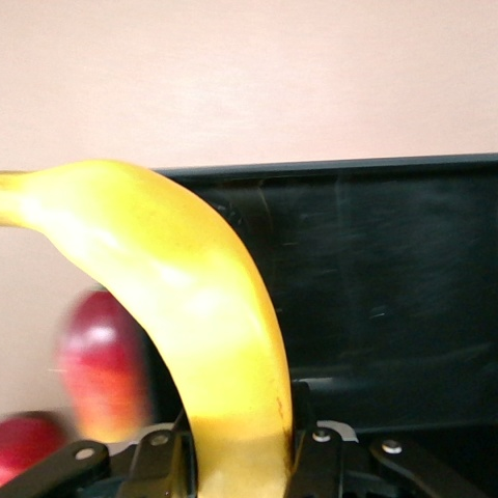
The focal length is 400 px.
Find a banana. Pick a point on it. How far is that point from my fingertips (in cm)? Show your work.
Where the fingertips would meet: pixel (251, 405), depth: about 16.4 cm
Banana: pixel (202, 323), depth: about 10.1 cm
Ahead = object depth - fingertip depth = 10.1 - 16.4 = -6.3 cm
Right of the fingertips: about -0.8 cm
Down from the fingertips: about -4.5 cm
Total distance = sqrt(ahead^2 + right^2 + down^2) = sqrt((-6.3)^2 + (-0.8)^2 + (-4.5)^2) = 7.8 cm
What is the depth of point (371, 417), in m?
0.343
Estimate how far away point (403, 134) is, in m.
0.288
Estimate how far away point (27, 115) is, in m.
0.276
